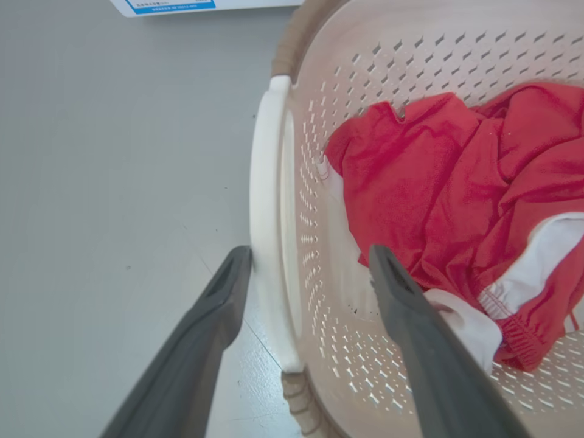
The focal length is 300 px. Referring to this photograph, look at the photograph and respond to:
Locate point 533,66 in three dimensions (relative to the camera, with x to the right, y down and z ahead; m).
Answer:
(0.162, -0.103, 0.188)

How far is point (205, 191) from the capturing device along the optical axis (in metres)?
0.29

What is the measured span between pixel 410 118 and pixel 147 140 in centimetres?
24.1

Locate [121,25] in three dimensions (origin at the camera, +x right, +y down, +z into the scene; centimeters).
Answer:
(-16.9, -19.2, 31.0)

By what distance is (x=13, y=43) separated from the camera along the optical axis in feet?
1.05

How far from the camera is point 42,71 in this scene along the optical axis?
12.35 inches

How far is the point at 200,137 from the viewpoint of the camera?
0.30 m

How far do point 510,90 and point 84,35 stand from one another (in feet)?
1.28

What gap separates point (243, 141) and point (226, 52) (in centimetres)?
9.0

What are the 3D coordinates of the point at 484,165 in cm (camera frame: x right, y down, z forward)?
(13.0, -3.7, 19.3)

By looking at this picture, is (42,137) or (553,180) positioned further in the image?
(42,137)

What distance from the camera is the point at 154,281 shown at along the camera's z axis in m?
0.29

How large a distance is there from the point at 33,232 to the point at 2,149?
3.57 inches

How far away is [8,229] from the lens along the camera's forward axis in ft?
1.00

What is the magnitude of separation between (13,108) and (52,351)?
244 mm

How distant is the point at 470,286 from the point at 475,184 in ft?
0.23

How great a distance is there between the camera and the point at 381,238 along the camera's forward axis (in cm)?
20.6

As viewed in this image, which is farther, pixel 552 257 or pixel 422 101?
pixel 422 101

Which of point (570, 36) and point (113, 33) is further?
point (113, 33)

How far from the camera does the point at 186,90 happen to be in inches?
11.88

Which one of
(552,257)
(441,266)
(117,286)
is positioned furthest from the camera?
(117,286)

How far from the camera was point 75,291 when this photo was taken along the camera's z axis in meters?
0.29

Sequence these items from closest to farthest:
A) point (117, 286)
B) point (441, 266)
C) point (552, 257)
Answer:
point (552, 257), point (441, 266), point (117, 286)
